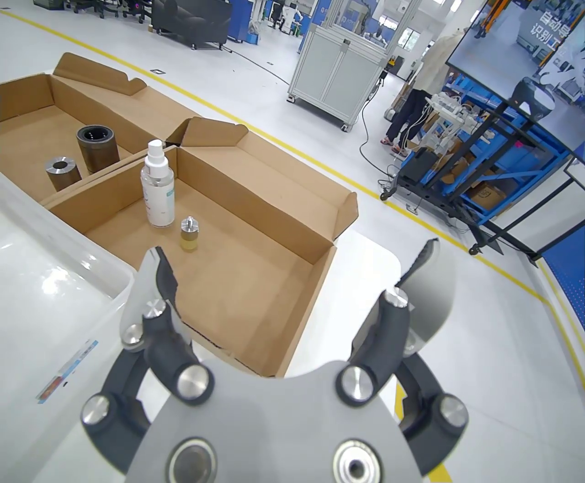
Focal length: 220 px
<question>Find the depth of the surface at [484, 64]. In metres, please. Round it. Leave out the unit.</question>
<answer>1.44</answer>
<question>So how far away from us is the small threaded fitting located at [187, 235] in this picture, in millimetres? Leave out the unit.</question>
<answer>317</answer>
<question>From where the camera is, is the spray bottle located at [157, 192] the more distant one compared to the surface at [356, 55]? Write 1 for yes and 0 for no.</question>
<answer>0</answer>
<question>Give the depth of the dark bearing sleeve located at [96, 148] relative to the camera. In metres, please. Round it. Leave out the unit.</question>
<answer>0.32</answer>
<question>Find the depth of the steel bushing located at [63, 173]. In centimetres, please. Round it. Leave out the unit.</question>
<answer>29</answer>
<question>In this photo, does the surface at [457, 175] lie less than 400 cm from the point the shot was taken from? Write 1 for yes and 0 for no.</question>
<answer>1</answer>
